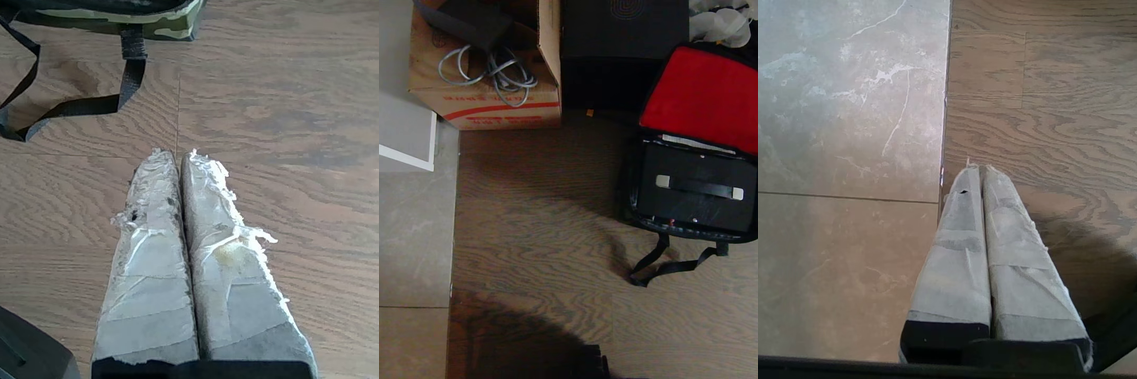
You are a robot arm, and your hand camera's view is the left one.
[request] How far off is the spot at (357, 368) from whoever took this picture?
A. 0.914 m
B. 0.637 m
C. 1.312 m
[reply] B
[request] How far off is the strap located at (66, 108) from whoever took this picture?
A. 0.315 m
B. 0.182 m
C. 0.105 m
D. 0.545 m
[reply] D
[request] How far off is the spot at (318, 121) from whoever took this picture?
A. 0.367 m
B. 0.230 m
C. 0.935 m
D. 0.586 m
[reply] D
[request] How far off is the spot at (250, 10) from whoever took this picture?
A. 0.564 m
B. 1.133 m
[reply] A
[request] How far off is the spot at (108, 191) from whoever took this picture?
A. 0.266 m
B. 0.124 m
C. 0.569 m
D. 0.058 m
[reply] C
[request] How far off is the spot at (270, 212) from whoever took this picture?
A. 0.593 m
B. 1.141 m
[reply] A
